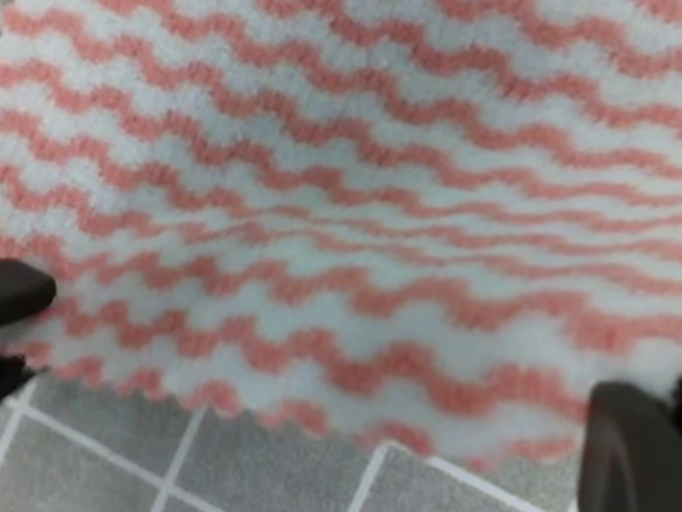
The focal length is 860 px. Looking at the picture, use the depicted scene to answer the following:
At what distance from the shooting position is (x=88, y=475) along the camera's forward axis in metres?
0.23

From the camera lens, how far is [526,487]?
21.6 centimetres

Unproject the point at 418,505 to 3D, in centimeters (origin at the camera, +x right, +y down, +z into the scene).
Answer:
(2.0, 6.3, 22.0)

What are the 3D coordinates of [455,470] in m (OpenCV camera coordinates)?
(0.029, 0.054, 0.219)

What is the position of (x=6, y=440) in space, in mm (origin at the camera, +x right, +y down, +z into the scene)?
(-93, 51, 239)

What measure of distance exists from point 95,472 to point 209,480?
32 mm

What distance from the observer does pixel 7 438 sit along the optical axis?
23.9 cm

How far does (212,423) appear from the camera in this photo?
229 mm

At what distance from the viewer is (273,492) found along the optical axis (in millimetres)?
226

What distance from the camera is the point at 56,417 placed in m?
0.24

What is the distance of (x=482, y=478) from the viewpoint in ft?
0.71

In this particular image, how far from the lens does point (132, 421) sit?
0.23m

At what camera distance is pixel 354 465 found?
222 mm
